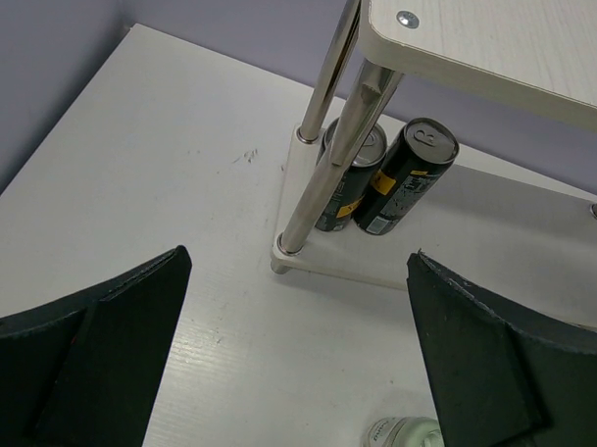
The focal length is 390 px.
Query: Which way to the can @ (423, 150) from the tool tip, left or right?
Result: Going by the photo, right.
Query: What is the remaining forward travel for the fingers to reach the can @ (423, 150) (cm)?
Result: Roughly 18.3 cm ahead of the tips.
